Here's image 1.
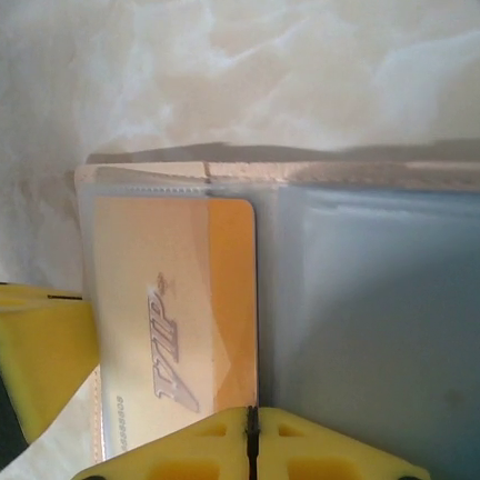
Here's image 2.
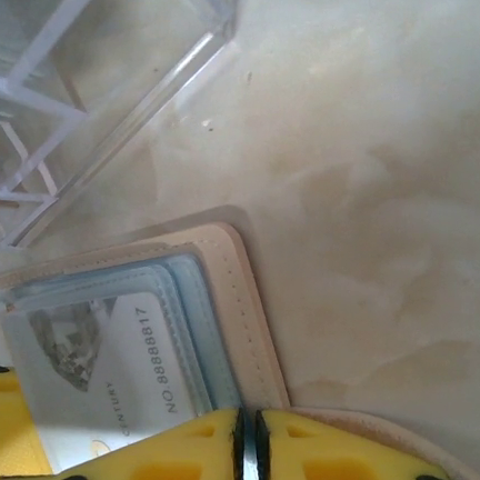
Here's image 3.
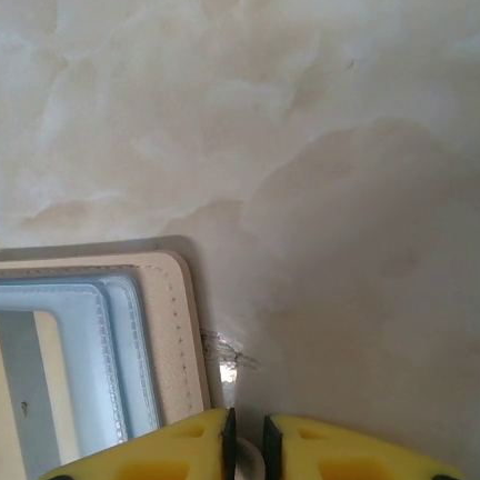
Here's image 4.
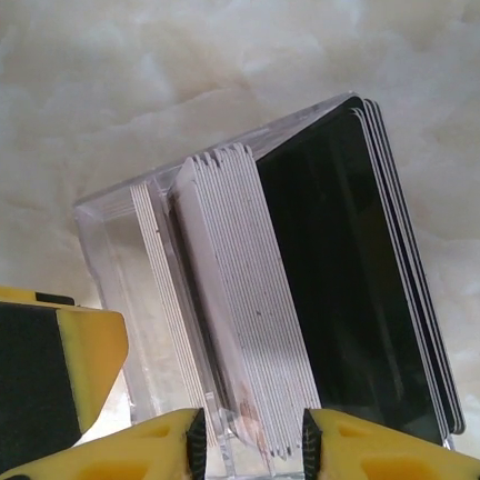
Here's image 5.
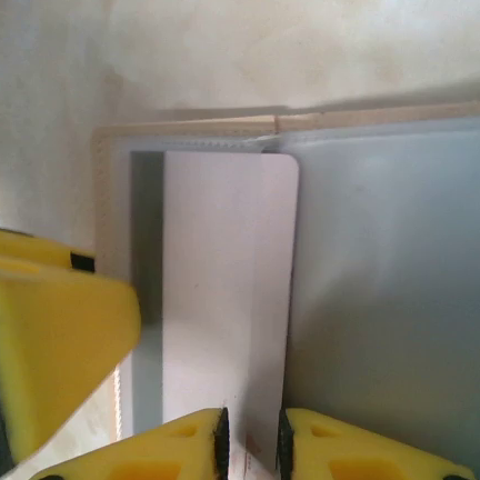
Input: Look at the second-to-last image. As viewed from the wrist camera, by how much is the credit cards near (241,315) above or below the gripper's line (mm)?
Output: 11 mm up
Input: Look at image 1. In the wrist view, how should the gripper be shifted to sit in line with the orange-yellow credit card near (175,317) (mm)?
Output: 19 mm left / 16 mm up
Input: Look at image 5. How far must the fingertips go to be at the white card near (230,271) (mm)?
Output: 35 mm
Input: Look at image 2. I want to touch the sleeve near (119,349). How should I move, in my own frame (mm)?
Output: 30 mm left / 13 mm up / 11 mm forward
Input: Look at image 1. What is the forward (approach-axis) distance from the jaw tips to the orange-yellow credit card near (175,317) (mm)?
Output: 20 mm
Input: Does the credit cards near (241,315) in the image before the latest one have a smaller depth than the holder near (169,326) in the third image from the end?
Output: no
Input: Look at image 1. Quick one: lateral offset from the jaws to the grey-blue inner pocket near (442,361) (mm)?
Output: 31 mm right
